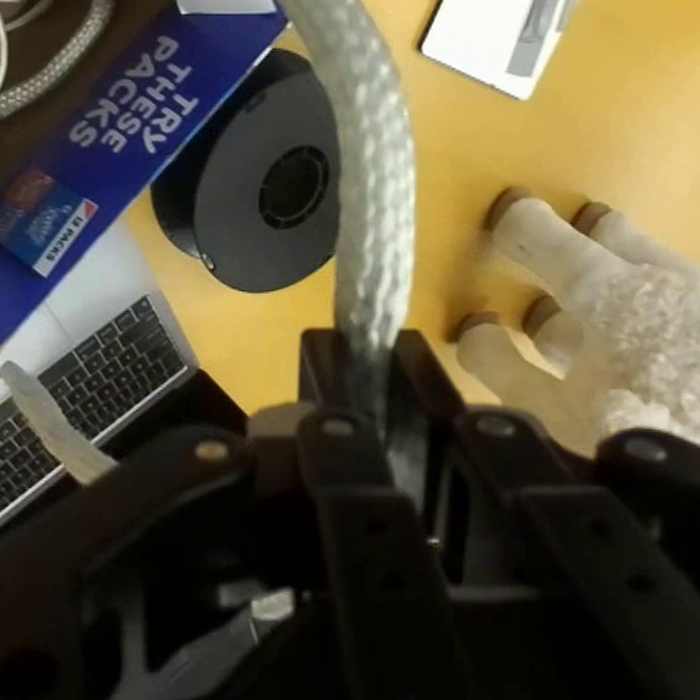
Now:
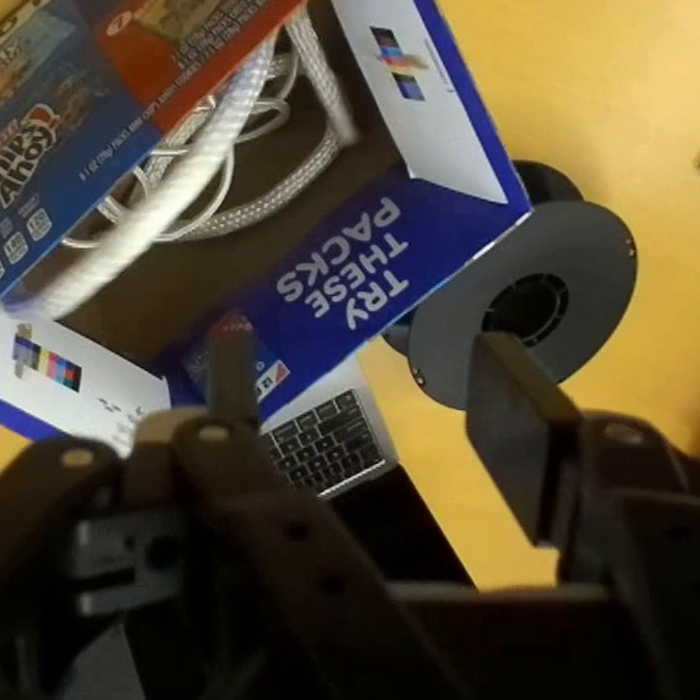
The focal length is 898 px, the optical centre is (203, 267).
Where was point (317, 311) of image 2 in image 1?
[115, 146]
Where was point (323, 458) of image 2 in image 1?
[129, 372]
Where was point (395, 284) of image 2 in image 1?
[186, 104]
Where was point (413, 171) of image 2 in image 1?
[184, 8]
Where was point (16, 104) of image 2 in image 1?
out of view
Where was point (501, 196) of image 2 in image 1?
[269, 5]
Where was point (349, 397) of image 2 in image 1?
[145, 304]
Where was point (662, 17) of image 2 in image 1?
out of view
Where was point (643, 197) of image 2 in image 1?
hidden
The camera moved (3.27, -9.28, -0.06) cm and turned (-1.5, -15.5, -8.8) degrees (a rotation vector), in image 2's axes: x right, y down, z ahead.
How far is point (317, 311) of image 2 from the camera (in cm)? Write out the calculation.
Same point in image 1: (115, 146)
Lens distortion: small
With the camera's turn undone = (115, 146) rotated by (1.5, 15.5, 8.8) degrees = (381, 127)
Shift in y = 127 − 311 = -184 px
Pixels from centre = 127 − 267 = -140 px
Depth = (focal length × move down − pixels from centre × move ahead) ÷ shift = (898 × (-9.28) − (-140) × (-0.06)) ÷ (-184) = (-8333.44 − 8.4) ÷ (-184) = -8341.84 ÷ (-184) = 45.3 cm
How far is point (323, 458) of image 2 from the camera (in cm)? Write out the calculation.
Same point in image 1: (129, 372)
Lens distortion: small
With the camera's turn undone = (129, 372) rotated by (1.5, 15.5, 8.8) degrees = (359, 356)
Shift in y = 356 − 458 = -102 px
Pixels from centre = 356 − 267 = 89 px
Depth = (focal length × move down − pixels from centre × move ahead) ÷ shift = (898 × (-9.28) − 89 × (-0.06)) ÷ (-102) = (-8333.44 − (-5.34)) ÷ (-102) = -8328.1 ÷ (-102) = 81.6 cm
